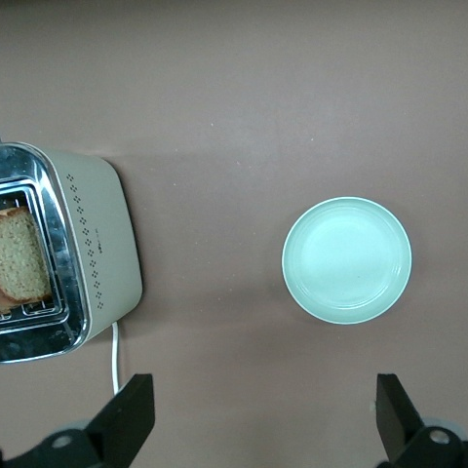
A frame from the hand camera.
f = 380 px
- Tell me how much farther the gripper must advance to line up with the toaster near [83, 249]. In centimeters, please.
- 28.3 cm
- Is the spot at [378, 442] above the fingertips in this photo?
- no
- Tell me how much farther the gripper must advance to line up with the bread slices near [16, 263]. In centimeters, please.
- 24.5 cm
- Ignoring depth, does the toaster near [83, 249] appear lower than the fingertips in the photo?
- no
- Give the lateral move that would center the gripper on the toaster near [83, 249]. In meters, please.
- left: 0.236 m
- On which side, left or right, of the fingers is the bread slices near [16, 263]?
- left
